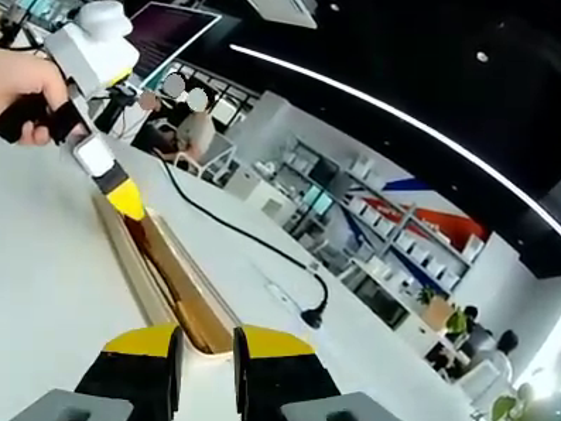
Checking pixel (342, 369) against pixel (286, 198), the farther from the camera turns out to be pixel (286, 198).
From the lens, pixel (404, 264) is about 4.5 metres away.
From where the picture was taken, pixel (380, 14) is about 2.5 metres away.
